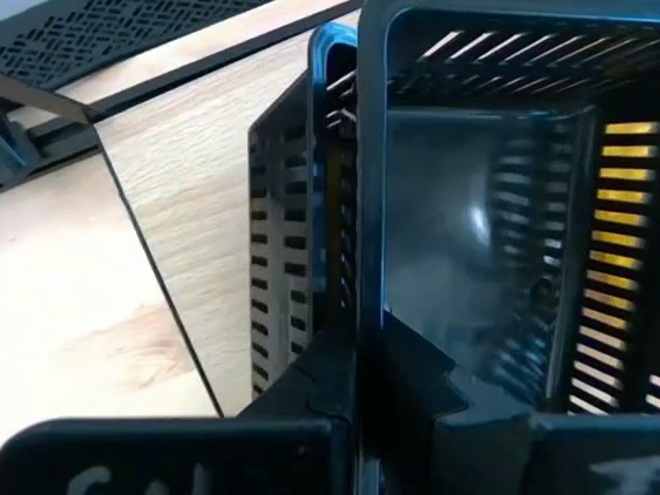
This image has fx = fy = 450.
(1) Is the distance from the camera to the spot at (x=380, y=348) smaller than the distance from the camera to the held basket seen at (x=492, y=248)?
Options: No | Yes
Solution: Yes
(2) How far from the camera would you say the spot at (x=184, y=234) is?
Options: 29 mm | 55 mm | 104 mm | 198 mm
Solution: 198 mm
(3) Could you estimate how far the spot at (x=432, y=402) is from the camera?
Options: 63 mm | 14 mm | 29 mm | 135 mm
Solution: 63 mm
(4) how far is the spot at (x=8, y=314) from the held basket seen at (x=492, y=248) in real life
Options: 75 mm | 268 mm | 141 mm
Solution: 268 mm
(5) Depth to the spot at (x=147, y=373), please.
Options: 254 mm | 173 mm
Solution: 254 mm
